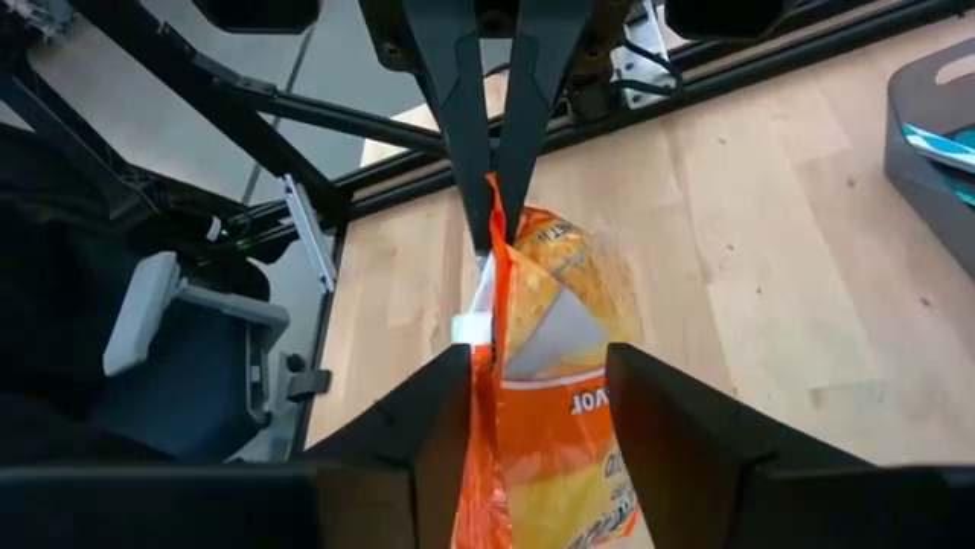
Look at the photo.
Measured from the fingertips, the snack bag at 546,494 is 28 mm away.
